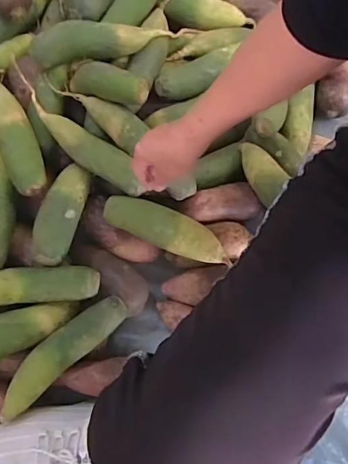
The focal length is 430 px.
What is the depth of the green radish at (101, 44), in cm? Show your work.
Endpoints: (30, 54), (172, 32)
True size ≈ 22.7 cm
Size in the image = √((172 - 30)² + (54 - 32)²) = 144 px
Depth = focal length · true size / size in the image = 430 · 22.7 / 144 = 67.8 cm
